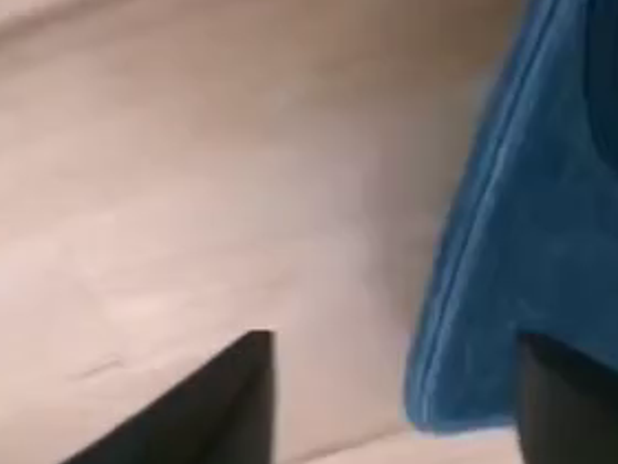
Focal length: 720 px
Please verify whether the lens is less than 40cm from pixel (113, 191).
Yes.
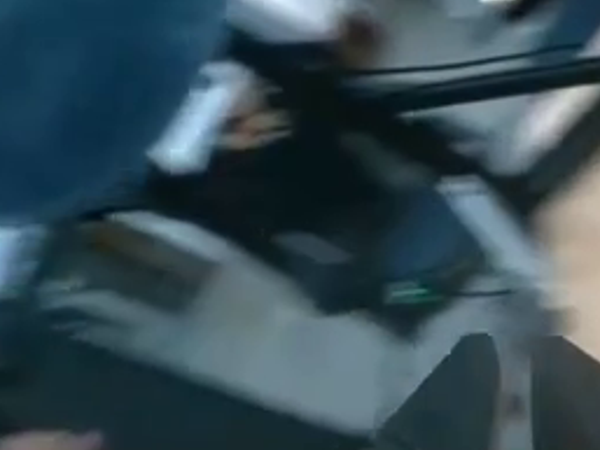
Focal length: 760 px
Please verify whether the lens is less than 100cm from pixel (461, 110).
Yes.
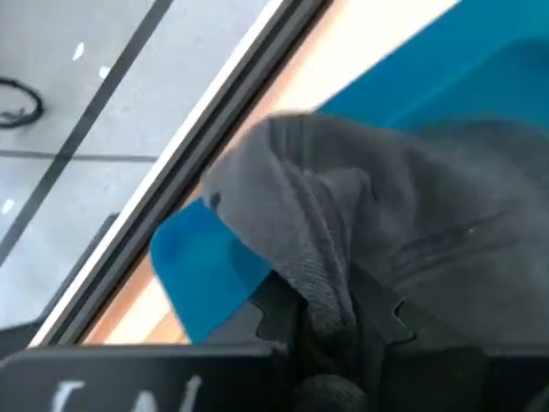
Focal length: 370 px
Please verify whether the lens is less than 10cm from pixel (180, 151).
No.
